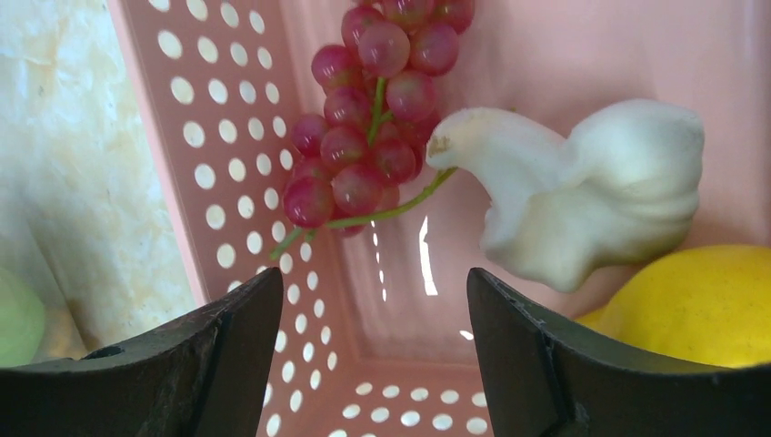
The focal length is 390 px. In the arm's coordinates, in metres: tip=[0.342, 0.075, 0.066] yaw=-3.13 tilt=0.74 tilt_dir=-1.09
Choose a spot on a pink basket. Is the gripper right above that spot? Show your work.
Pink basket: pixel (195, 137)
Going straight down, the gripper lands at: (414, 243)
Error right in the image ≈ -0.057 m
Error up in the image ≈ 0.051 m
Image right, in the arm's axes = (cos(yaw), sin(yaw)) = (cos(-3.13), sin(-3.13)) = (-1.000, -0.012)
Image up, in the arm's axes = (-sin(yaw), cos(yaw)) = (0.012, -1.000)
Move = error right * image right + error up * image up = -0.057 * (-1.000, -0.012) + 0.051 * (0.012, -1.000) = (0.058, -0.050) m
Target = tip + move = (0.342, 0.075) + (0.058, -0.050) = (0.400, 0.025) m
Length of the move = sqrt(0.058^2 + (-0.050)^2) = 0.077 m
Lined up (within 0.02 m)? 0.077 >= 0.02, so no
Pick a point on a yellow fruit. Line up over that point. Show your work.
Yellow fruit: pixel (700, 314)
Going straight down, the gripper lands at: (414, 243)
Error right in the image ≈ 0.099 m
Error up in the image ≈ 0.006 m (measured parallel to the ground, though from here the point appears below the landing spot)
Image right, in the arm's axes = (cos(yaw), sin(yaw)) = (cos(-3.13), sin(-3.13)) = (-1.000, -0.012)
Image up, in the arm's axes = (-sin(yaw), cos(yaw)) = (0.012, -1.000)
Move = error right * image right + error up * image up = 0.099 * (-1.000, -0.012) + 0.006 * (0.012, -1.000) = (-0.099, -0.007) m
Target = tip + move = (0.342, 0.075) + (-0.099, -0.007) = (0.243, 0.068) m
Length of the move = sqrt((-0.099)^2 + (-0.007)^2) = 0.099 m
Lined up already (within 0.02 m)? 0.099 >= 0.02, so no
